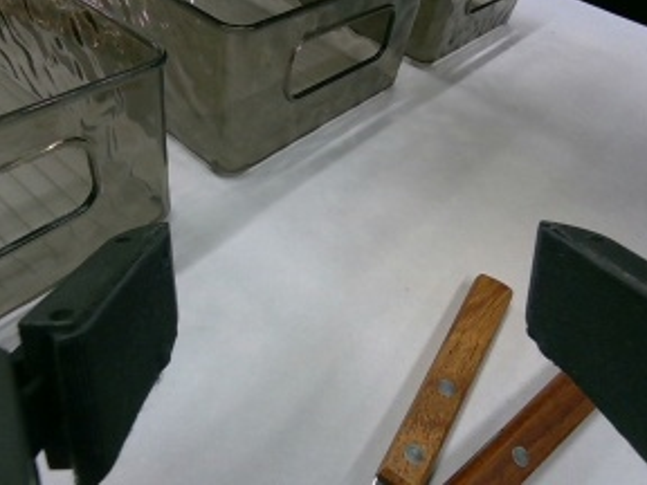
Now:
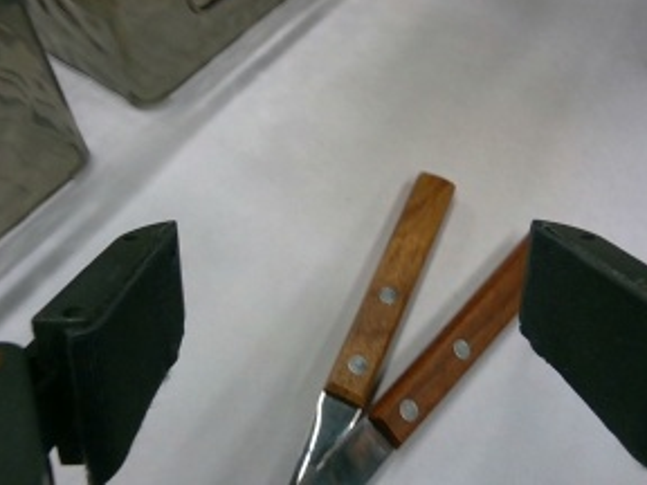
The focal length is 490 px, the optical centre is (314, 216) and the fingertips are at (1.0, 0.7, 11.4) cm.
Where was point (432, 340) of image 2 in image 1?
[490, 441]
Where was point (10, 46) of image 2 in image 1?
[133, 104]
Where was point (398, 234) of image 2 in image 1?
[458, 329]
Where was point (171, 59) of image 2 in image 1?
[257, 137]
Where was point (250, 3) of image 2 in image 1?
[332, 100]
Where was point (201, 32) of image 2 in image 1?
[287, 118]
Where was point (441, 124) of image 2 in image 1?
[499, 234]
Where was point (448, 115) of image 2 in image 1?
[505, 226]
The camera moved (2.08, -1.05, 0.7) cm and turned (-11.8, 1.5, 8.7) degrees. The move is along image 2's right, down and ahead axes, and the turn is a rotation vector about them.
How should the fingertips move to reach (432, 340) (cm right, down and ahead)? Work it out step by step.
Same point in image 1: (490, 441)
Lens distortion: small
Without the rotation = (490, 441) rotated by (11.8, -1.5, -8.7) degrees = (487, 301)
Disparity in x = 487 - 432 = 55 px
Pixels from centre = 487 - 314 = 173 px
Depth = (focal length * move right - pixels from centre * move ahead) / disparity = (490 * 2.08 - 173 * 0.7) / 55 = (1019.2 - 121.1) / 55 = 898.1 / 55 = 16.3 cm
Right of the camera = (x - centre x) * depth / focal length = (432 - 314) * 16.3 / 490 = 3.9 cm
Down from the camera = (y - centre y) * depth / focal length = (340 - 216) * 16.3 / 490 = 4.1 cm
From the fingertips = (right, down, depth) - fingertips = (3.9, 4.1, 16.3) - (1.0, 0.7, 11.4) = (2.9, 3.4, 4.9) cm
Between the fingers? no
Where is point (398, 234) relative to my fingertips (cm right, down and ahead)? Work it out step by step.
Same point in image 1: (458, 329)
Lens distortion: small
Without the rotation = (458, 329) rotated by (11.8, -1.5, -8.7) degrees = (449, 205)
Disparity in x = 449 - 398 = 51 px
Pixels from centre = 449 - 314 = 135 px
Depth = (focal length * move right - pixels from centre * move ahead) / disparity = (490 * 2.08 - 135 * 0.7) / 51 = (1019.2 - 94.5) / 51 = 924.7 / 51 = 18.1 cm
Right of the camera = (x - centre x) * depth / focal length = (398 - 314) * 18.1 / 490 = 3.1 cm
Down from the camera = (y - centre y) * depth / focal length = (234 - 216) * 18.1 / 490 = 0.7 cm
From the fingertips = (right, down, depth) - fingertips = (3.1, 0.7, 18.1) - (1.0, 0.7, 11.4) = (2.1, 0.0, 6.7) cm
Between the fingers? no
